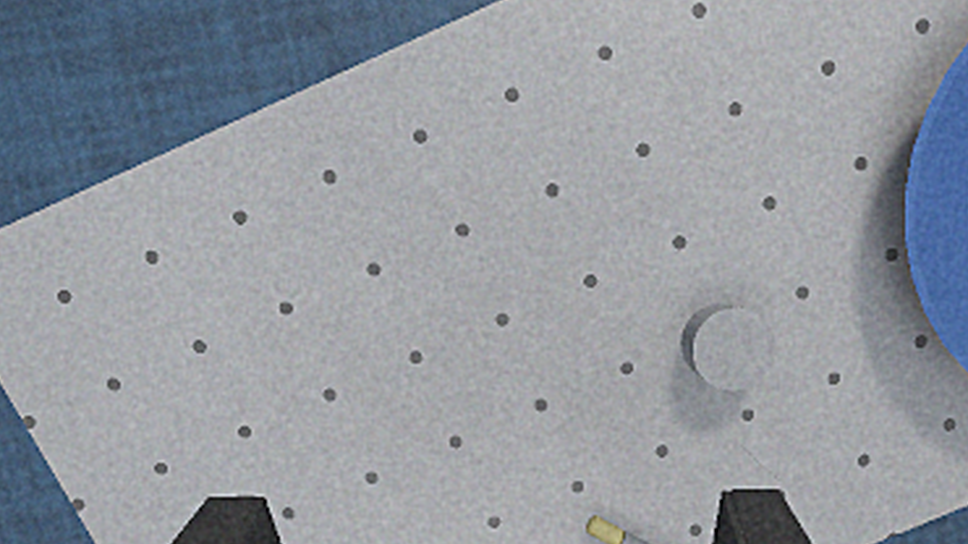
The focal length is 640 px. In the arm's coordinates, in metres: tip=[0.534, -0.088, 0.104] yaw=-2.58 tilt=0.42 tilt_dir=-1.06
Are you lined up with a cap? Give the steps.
Cap: at (728, 346)
Where the gripper would land: (519, 395)
Offset right in the image ≈ 0.067 m
Offset up in the image ≈ 0.019 m
Image right, in the arm's axes = (cos(yaw), sin(yaw)) = (cos(-2.58), sin(-2.58)) = (-0.846, -0.533)
Image up, in the arm's axes = (-sin(yaw), cos(yaw)) = (0.533, -0.846)
Move = offset right * image right + offset up * image up = 0.067 * (-0.846, -0.533) + 0.019 * (0.533, -0.846) = (-0.047, -0.052) m
Target = tip + move = (0.534, -0.088) + (-0.047, -0.052) = (0.487, -0.140) m
Length of the move = sqrt((-0.047)^2 + (-0.052)^2) = 0.070 m
Lined up (within 0.02 m)? 0.070 >= 0.02, so no
